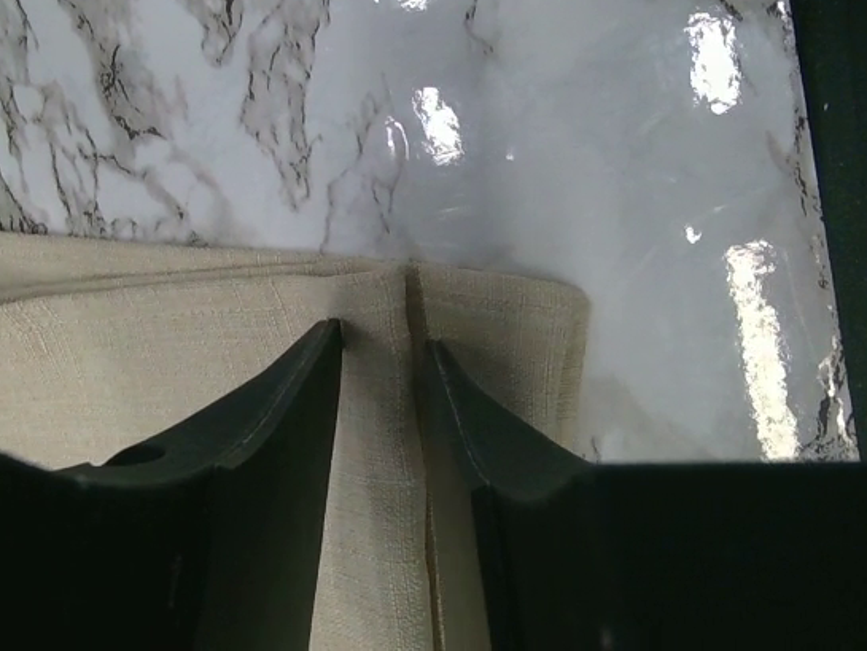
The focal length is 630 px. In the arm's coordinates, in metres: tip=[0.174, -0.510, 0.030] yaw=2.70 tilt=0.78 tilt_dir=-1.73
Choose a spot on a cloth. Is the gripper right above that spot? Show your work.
Cloth: pixel (50, 352)
Spot straight below the gripper: (377, 350)
Offset right in the image ≈ -0.099 m
Offset up in the image ≈ -0.007 m
Image right, in the arm's axes = (cos(yaw), sin(yaw)) = (cos(2.70), sin(2.70)) = (-0.904, 0.427)
Image up, in the arm's axes = (-sin(yaw), cos(yaw)) = (-0.427, -0.904)
Move = offset right × image right + offset up × image up = -0.099 × (-0.904, 0.427) + (-0.007) × (-0.427, -0.904) = (0.092, -0.036) m
Goal = tip + move = (0.174, -0.510) + (0.092, -0.036) = (0.266, -0.546) m
Length of the move = √(0.092² + (-0.036)²) = 0.099 m
Lined up (within 0.02 m)? 0.099 ≥ 0.02, so no
